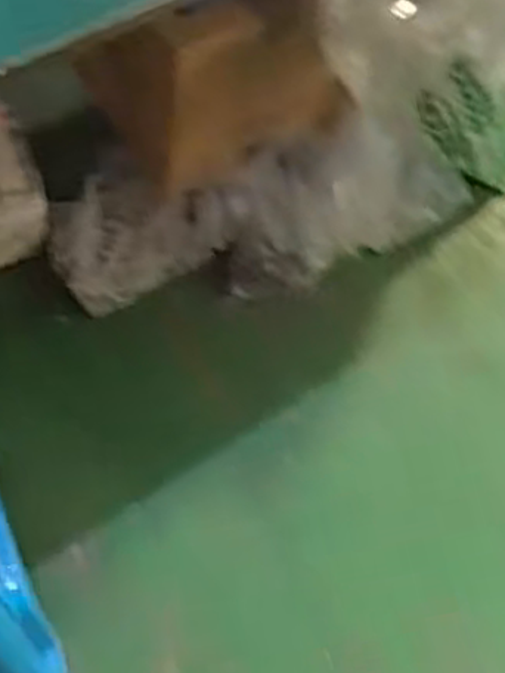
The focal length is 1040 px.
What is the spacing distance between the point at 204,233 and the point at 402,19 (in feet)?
1.627

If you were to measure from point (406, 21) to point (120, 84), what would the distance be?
1.333ft

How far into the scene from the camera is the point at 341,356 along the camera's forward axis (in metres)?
1.456

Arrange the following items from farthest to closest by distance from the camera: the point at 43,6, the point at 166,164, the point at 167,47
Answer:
the point at 166,164, the point at 167,47, the point at 43,6

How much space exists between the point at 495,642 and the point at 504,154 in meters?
0.683

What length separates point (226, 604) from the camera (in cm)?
141.5

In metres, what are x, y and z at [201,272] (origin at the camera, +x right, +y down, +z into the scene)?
(-0.071, -0.089, 1.436)

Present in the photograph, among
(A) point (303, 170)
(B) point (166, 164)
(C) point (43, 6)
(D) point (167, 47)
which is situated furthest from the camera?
(B) point (166, 164)

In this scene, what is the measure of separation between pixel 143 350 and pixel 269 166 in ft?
1.037

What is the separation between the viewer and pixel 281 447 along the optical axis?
1.445m

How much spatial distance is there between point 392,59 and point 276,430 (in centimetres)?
54.6

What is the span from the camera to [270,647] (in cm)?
139.8

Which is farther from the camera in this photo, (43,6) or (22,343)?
(22,343)

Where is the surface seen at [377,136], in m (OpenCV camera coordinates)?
(0.164, -0.265, 1.370)

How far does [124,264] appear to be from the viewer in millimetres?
1372

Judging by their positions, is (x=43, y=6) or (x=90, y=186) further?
(x=90, y=186)

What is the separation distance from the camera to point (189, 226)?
1.476 meters

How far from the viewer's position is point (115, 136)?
58.17 inches

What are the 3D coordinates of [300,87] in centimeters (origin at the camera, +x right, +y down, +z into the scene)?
(6.0, -31.4, 130.2)

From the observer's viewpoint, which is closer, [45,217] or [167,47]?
[167,47]

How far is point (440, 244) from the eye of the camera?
1531 millimetres

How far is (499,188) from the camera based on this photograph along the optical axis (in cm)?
163.4

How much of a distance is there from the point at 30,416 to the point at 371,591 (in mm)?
512
